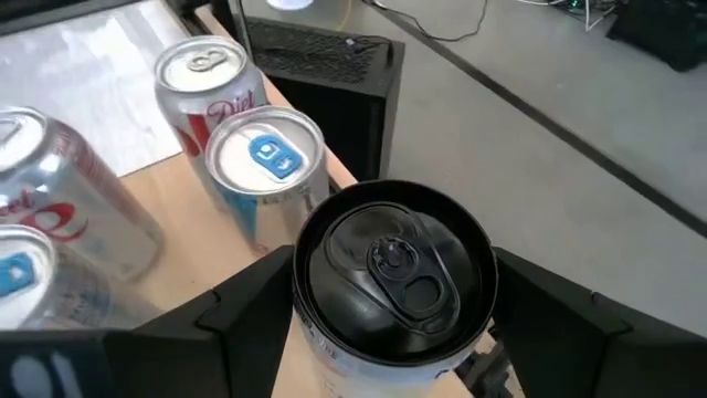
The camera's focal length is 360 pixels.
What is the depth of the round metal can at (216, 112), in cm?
22.3
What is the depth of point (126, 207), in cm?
23.2
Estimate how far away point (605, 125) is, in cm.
165.5
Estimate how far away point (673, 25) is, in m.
1.859
